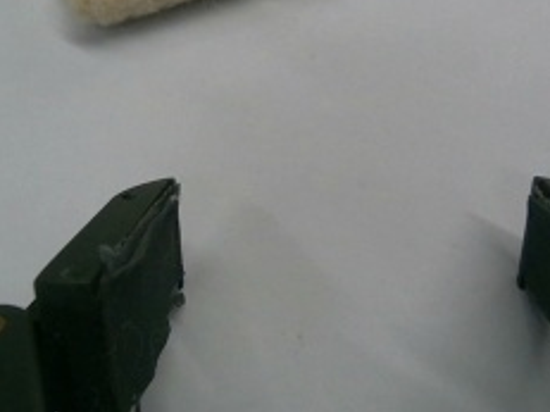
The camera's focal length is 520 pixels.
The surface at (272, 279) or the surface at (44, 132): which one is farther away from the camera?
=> The surface at (44, 132)
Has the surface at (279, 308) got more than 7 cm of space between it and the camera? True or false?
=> True
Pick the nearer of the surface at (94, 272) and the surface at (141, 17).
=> The surface at (94, 272)
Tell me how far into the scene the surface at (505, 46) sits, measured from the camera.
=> 13.2 cm
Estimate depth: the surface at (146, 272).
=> 7.7 cm
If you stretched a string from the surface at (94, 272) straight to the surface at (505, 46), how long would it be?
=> 11.9 cm
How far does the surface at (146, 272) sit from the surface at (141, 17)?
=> 9.4 cm
